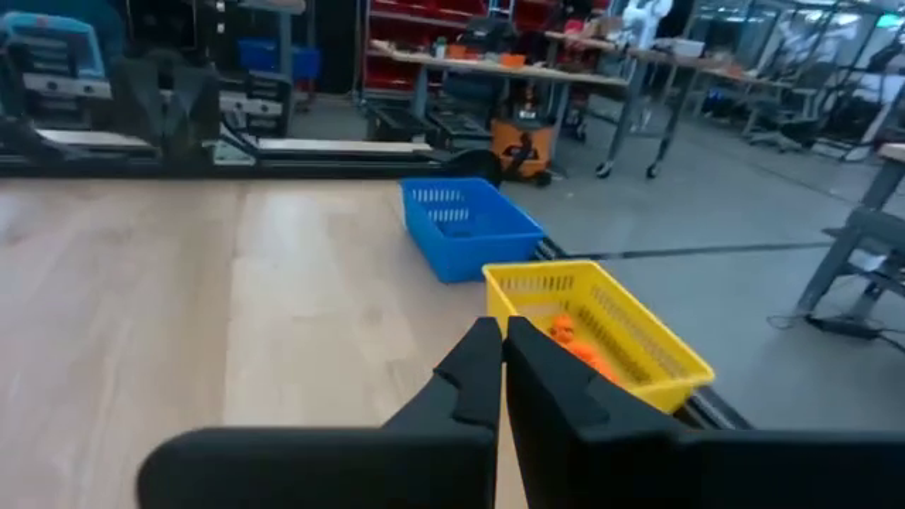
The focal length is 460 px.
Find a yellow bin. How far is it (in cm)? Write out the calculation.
Pixel: (644, 340)
Edges: (482, 268), (714, 376)
Span in the image = √((714 − 482)² + (376 − 268)²) = 256 px
True span ≈ 18.4 cm
Depth = focal length × true span / span in the image = 460 × 18.4 / 256 = 33.1 cm
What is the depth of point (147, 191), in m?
0.548
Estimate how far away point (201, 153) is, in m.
0.591
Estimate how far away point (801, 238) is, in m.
3.164
